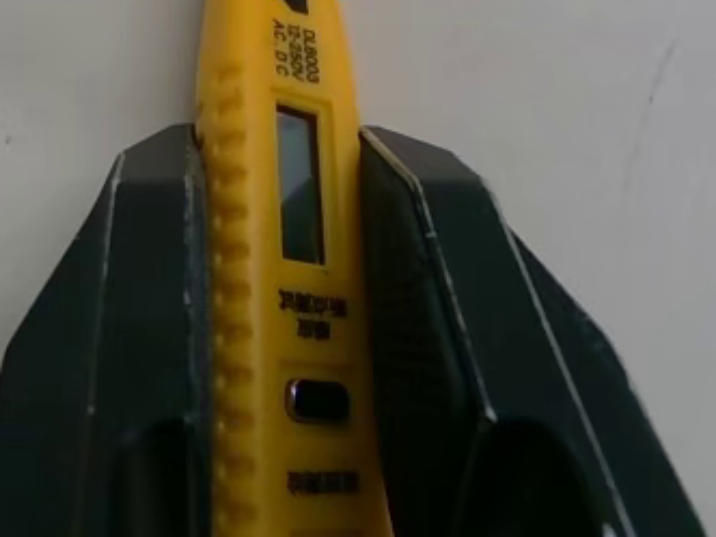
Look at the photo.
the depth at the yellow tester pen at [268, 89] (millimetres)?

86mm

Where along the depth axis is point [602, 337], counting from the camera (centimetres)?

6.9cm

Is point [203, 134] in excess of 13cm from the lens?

no

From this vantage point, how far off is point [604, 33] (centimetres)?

10.9cm

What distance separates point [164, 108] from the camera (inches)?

3.6in

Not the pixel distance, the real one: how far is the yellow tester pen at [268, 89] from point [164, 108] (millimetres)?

13mm

